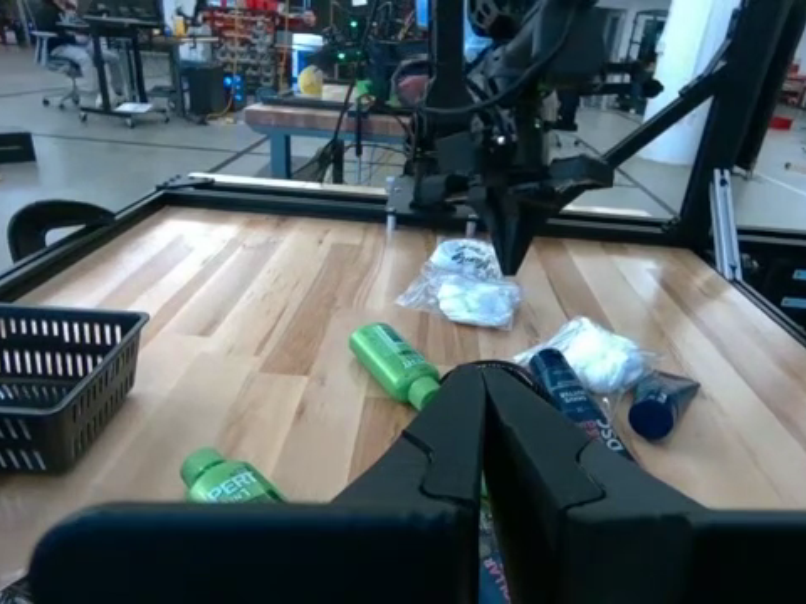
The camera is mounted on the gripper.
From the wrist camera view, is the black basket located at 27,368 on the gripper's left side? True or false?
True
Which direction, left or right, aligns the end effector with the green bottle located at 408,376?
Left
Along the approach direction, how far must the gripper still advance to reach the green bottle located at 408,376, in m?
About 0.242 meters
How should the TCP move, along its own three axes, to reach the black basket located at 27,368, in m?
Left: 0.287 meters, down: 0.111 meters, forward: 0.237 meters
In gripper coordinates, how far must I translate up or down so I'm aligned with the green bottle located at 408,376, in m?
Down: 0.119 meters
